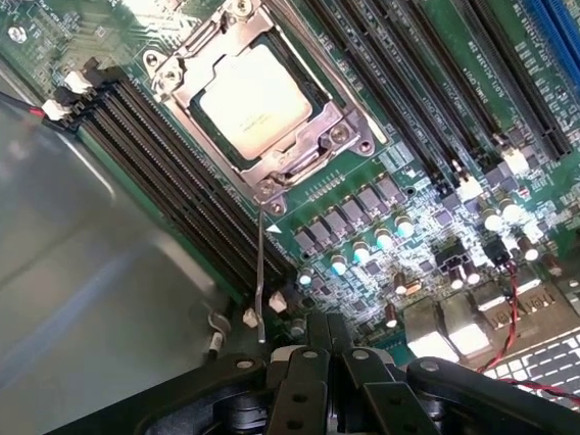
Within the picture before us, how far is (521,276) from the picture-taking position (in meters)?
0.20

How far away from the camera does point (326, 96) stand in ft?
0.60

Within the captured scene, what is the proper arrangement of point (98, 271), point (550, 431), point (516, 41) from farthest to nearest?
1. point (98, 271)
2. point (516, 41)
3. point (550, 431)

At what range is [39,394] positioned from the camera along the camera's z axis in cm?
14.1

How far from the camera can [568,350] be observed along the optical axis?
0.18 metres

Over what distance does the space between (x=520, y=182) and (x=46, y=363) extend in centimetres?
21.7

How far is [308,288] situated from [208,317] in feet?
0.20

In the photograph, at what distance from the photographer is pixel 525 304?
20.0 centimetres

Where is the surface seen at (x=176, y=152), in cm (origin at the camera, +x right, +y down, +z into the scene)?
(-5.9, -3.4, 21.0)

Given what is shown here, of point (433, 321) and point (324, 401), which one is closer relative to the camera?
point (324, 401)

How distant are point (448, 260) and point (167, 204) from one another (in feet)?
0.50

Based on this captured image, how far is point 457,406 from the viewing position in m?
0.09

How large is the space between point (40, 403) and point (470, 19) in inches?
8.51

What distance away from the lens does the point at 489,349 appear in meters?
0.20

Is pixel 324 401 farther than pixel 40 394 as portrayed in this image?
No

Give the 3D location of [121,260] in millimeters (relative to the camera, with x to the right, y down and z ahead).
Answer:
(-85, 22, 204)

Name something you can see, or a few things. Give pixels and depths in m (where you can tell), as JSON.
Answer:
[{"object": "thin wire lever", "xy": [260, 271]}, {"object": "chip", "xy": [253, 102], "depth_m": 0.187}]

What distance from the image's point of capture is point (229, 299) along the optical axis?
251 mm
